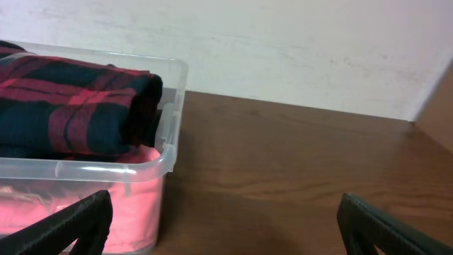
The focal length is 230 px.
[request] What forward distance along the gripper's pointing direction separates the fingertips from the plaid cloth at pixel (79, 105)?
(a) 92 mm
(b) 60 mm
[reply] a
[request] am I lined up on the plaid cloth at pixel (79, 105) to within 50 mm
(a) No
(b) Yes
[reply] a
